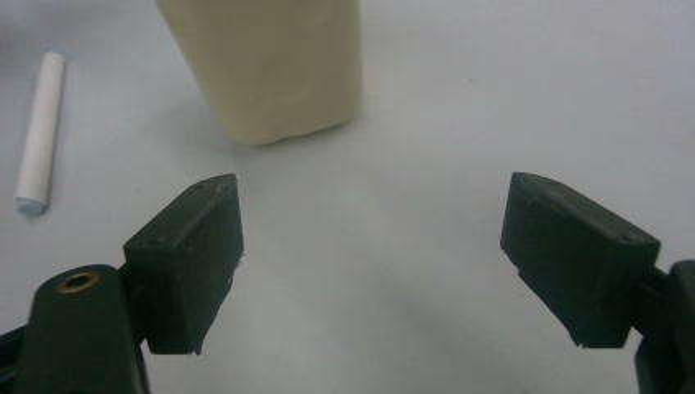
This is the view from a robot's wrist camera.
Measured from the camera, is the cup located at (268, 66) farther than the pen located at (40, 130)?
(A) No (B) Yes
A

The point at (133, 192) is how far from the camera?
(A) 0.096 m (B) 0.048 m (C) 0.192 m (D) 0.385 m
C

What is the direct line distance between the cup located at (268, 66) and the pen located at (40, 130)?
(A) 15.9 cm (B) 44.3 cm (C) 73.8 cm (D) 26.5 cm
A

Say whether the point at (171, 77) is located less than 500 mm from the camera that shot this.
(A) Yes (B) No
A

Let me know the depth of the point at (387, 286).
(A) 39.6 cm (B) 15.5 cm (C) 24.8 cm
B

